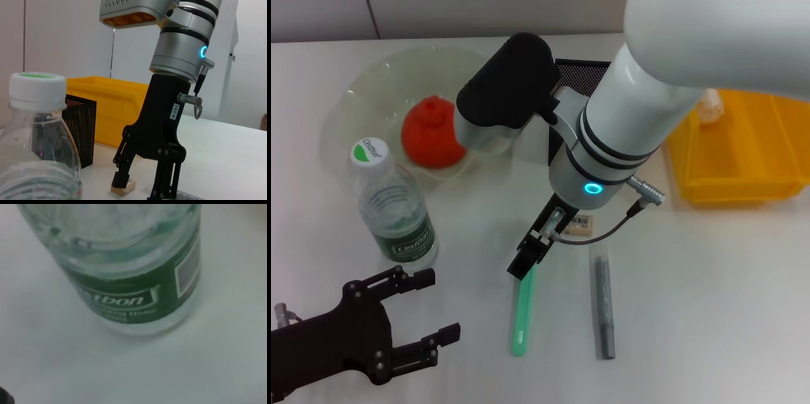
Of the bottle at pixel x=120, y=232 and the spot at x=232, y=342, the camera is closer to the bottle at pixel x=120, y=232.
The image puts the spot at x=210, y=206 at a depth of 0.258 m.
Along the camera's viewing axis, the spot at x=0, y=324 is 0.250 m out.
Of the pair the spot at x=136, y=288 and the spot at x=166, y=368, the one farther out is the spot at x=166, y=368.
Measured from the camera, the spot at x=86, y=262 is 0.153 m away.
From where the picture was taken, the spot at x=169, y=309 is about 0.204 m away.
